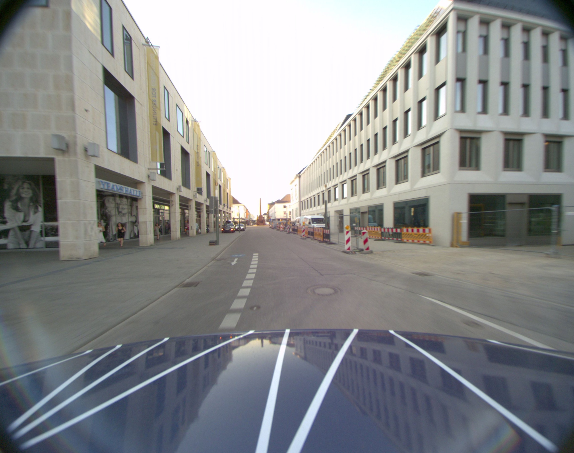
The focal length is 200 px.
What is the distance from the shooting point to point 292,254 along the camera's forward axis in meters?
10.3

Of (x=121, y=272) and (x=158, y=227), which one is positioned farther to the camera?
(x=158, y=227)

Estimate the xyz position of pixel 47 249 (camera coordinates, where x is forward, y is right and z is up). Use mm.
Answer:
(11025, -13178, -1154)

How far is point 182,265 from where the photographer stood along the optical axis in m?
8.26

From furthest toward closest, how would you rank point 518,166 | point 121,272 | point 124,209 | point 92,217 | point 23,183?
point 124,209
point 518,166
point 23,183
point 92,217
point 121,272

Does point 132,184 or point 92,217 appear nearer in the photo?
point 92,217

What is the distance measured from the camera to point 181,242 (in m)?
16.8

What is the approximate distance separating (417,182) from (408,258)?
708cm

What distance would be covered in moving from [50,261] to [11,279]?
333cm

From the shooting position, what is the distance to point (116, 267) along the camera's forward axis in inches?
306

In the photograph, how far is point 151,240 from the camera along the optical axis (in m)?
13.9

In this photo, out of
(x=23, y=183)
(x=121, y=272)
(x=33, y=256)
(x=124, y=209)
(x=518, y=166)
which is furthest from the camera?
(x=124, y=209)

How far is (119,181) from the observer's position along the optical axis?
12.3m

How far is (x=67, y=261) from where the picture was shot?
27.2ft

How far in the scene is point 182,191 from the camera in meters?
19.8

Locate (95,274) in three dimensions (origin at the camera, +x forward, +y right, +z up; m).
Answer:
(6.83, -6.52, -1.54)

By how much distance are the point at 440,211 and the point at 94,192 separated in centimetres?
1804

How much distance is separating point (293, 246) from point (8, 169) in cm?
1462

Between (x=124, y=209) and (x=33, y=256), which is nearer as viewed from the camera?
(x=33, y=256)

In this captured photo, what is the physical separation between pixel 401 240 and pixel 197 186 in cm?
2142

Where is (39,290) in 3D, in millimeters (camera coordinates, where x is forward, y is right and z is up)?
(5227, -6433, -1598)

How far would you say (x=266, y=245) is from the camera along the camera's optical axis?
1466cm

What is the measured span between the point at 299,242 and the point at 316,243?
1.51 m
